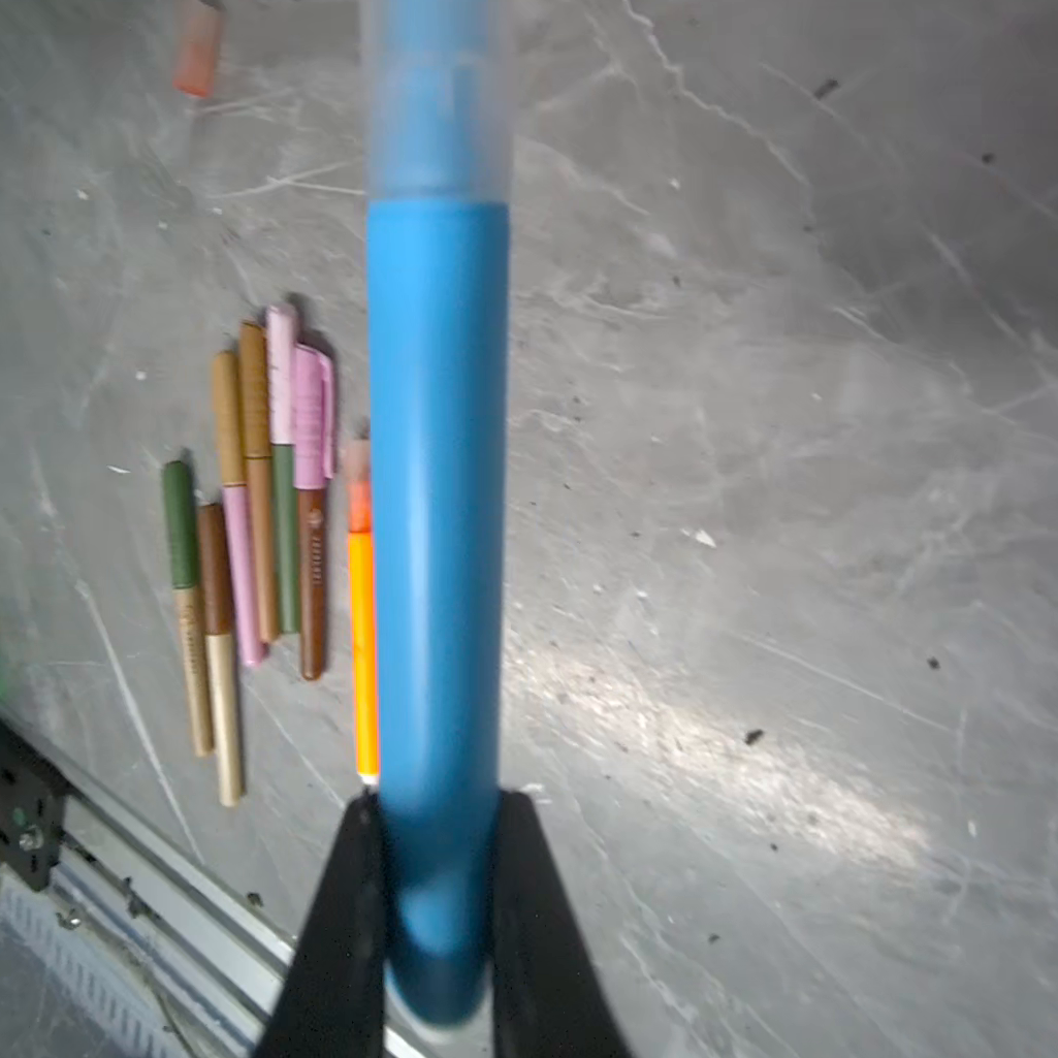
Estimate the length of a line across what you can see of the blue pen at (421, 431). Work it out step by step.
True span ≈ 1.4 cm
Opposite edges: (372, 431), (505, 431)
Span in the image = 505 − 372 = 133 px
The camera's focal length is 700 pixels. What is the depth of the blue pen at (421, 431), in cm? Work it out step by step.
Distance from the camera = focal length × true span ÷ span in the image = 700 × 1.4 ÷ 133 = 7.4 cm
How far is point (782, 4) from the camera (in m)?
0.209
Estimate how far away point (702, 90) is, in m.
0.221
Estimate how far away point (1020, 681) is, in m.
0.188
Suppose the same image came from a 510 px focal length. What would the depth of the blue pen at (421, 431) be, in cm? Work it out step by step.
Distance from the camera = focal length × true span ÷ span in the image = 510 × 1.4 ÷ 133 = 5.4 cm
